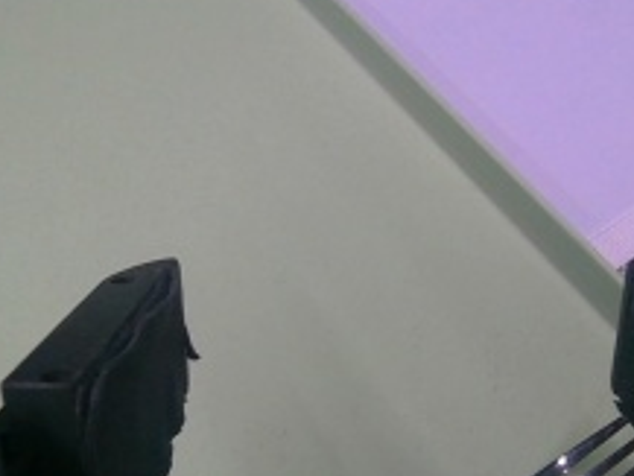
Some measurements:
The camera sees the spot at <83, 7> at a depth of 29.0 centimeters.
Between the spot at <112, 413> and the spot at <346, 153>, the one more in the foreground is the spot at <112, 413>.
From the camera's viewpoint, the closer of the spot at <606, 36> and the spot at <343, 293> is the spot at <343, 293>.
